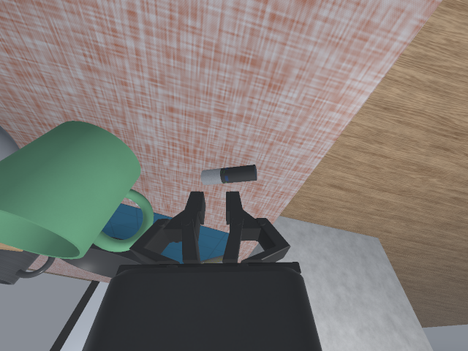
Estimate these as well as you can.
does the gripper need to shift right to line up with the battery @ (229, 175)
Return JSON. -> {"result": true}
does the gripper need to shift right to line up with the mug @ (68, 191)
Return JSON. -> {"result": false}
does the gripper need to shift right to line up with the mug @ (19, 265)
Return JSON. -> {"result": false}
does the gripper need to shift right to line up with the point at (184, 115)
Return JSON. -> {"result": false}
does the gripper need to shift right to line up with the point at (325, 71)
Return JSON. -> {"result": true}
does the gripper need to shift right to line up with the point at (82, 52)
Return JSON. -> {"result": false}
